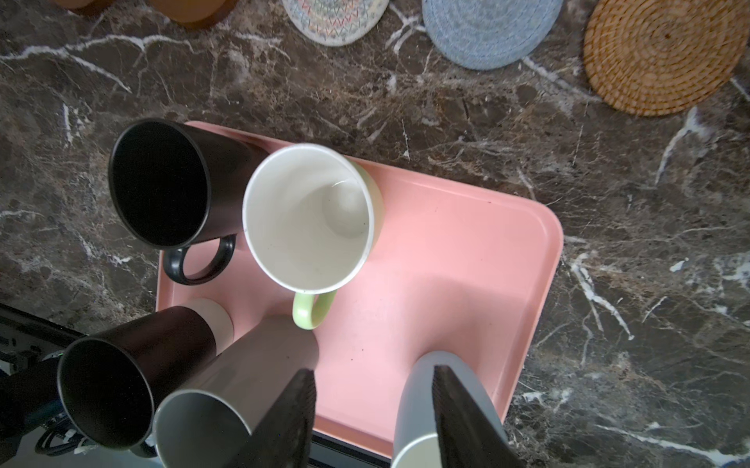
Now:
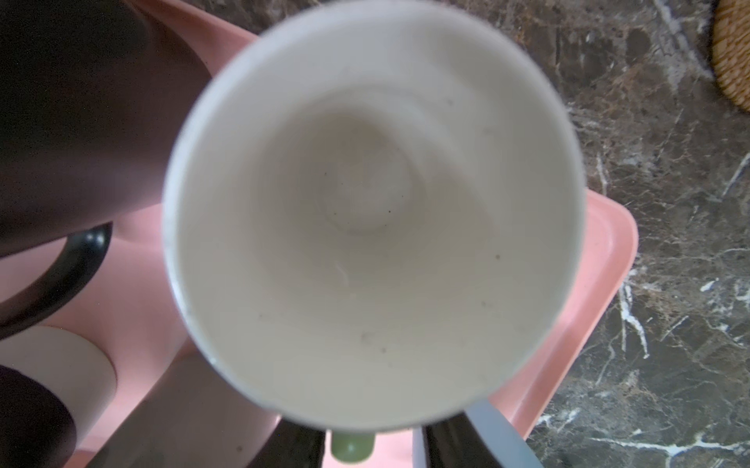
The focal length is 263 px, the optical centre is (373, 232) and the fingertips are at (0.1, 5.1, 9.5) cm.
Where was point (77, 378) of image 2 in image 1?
[217, 321]
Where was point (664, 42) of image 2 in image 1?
[547, 87]
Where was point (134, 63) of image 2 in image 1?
[245, 168]
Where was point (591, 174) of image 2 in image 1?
[515, 182]
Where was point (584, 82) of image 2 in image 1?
[491, 124]
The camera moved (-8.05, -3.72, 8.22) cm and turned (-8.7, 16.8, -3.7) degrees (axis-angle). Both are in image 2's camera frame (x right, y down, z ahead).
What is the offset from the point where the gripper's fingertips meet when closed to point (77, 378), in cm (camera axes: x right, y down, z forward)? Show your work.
In image 1: (217, 321)
Lens distortion: small
Without the rotation = (217, 321) rotated by (8.7, -16.8, 3.7) degrees = (91, 280)
Parallax in y = 280 − 378 = -98 px
Pixels from centre = 280 − 232 = 48 px
Depth = (focal length × move down − pixels from centre × move ahead) / parallax = (263 × (-3.72) − 48 × 8.22) / (-98) = (-978.36 − 394.56) / (-98) = -1372.92 / (-98) = 14.0 cm
Right of the camera ≈ -15.8 cm
Down from the camera ≈ 7.3 cm
From the fingertips = (right, down, depth) − fingertips = (-15.8, 7.3, 14.0) − (0.1, 5.1, 9.5) = (-15.9, 2.2, 4.5) cm
Between the fingers? no
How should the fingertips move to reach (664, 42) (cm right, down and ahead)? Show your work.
In image 1: (547, 87)
Lens distortion: small
Without the rotation = (547, 87) rotated by (8.7, -16.8, 3.7) degrees = (471, 65)
Parallax in x = 471 − 664 = -193 px
Pixels from centre = 471 − 373 = 98 px
Depth = (focal length × move right − pixels from centre × move ahead) / parallax = (263 × (-8.05) − 98 × 8.22) / (-193) = (-2117.15 − 805.56) / (-193) = -2922.71 / (-193) = 15.1 cm
Right of the camera ≈ 16.8 cm
Down from the camera ≈ -10.2 cm
From the fingertips = (right, down, depth) − fingertips = (16.8, -10.2, 15.1) − (0.1, 5.1, 9.5) = (16.7, -15.3, 5.6) cm
Between the fingers? no
